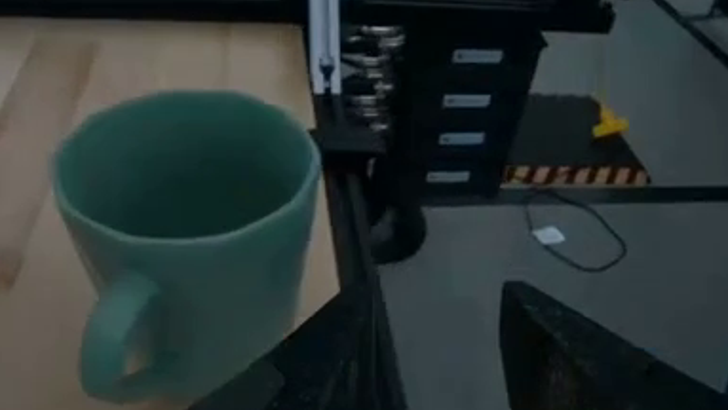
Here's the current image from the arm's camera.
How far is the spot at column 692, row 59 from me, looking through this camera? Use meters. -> Estimated at 2.454 meters.
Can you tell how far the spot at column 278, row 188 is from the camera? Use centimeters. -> Estimated at 25.0 centimeters.
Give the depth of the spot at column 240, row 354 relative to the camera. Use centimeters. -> Approximately 23.8 centimeters.
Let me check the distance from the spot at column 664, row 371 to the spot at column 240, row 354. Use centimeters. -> ~19.1 centimeters
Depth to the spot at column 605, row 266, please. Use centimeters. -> About 151.3 centimeters from the camera.
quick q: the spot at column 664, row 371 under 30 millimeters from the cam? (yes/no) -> no
